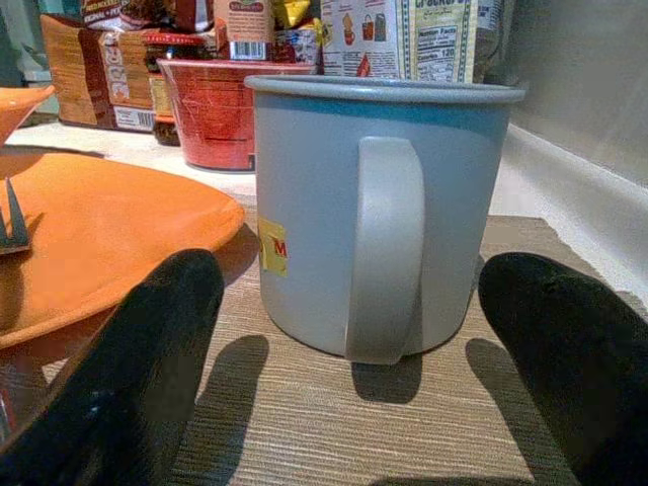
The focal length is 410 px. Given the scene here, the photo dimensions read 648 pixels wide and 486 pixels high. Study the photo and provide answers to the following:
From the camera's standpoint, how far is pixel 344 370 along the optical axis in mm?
121

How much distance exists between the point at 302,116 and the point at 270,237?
0.127ft

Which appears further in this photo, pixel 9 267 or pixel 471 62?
pixel 471 62

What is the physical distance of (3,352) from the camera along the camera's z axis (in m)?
0.114

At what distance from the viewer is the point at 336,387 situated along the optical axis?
0.114 metres

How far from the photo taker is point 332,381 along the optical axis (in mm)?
116

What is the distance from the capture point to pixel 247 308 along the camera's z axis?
0.484 feet

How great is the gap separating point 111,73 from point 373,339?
486mm

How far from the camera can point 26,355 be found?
11.4 cm

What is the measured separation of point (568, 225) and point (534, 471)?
173 millimetres

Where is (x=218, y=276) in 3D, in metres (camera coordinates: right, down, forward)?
(-0.024, 0.008, 0.093)

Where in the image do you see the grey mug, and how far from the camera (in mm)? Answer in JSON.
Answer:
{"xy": [381, 213], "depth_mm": 75}

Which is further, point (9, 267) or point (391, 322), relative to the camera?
point (9, 267)

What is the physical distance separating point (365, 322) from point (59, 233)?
0.538 feet

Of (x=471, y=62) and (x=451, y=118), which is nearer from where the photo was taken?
(x=451, y=118)

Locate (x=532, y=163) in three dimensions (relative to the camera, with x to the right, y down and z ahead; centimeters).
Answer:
(16.1, -6.0, 32.2)

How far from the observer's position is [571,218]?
23.4 cm

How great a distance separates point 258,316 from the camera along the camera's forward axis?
0.470ft
